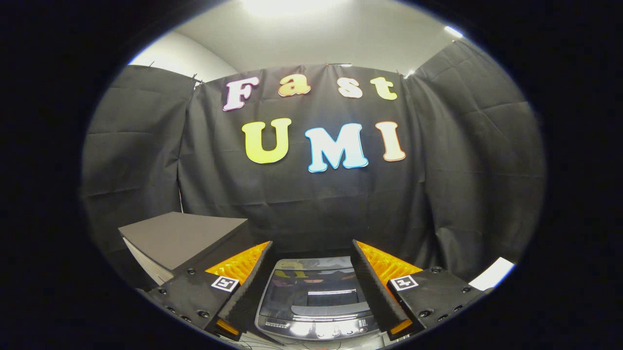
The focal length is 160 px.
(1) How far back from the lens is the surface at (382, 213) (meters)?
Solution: Somewhere near 0.899 meters.
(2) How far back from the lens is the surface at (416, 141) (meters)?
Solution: Somewhere near 0.881 meters.
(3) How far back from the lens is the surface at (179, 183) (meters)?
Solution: Somewhere near 0.738 meters.
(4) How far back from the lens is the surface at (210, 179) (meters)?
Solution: Somewhere near 0.834 meters.
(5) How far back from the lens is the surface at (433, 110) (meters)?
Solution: Somewhere near 0.721 meters.
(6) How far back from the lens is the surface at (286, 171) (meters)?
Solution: Somewhere near 0.915 meters.
